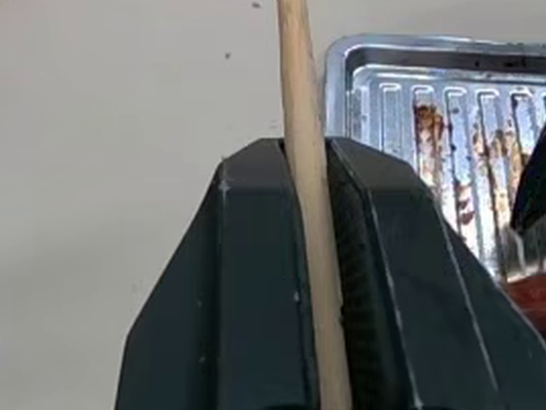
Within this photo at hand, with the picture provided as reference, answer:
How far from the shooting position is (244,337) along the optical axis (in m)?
0.065

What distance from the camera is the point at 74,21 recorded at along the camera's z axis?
35.0 cm

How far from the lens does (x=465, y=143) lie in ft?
0.950

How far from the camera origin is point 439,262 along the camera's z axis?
72 millimetres

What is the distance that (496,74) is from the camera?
0.313m

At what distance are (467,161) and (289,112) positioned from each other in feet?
0.637

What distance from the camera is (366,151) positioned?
90mm

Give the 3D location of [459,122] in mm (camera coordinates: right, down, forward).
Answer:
(69, -31, 296)

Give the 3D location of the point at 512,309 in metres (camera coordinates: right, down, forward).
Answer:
(0.020, 0.009, 0.070)

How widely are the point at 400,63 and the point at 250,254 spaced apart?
10.17 inches

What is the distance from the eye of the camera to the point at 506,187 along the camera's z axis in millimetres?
277

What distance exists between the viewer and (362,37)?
319 mm

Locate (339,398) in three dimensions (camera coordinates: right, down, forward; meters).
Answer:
(0.006, 0.016, 0.070)

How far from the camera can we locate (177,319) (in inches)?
2.73

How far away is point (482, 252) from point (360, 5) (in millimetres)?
141
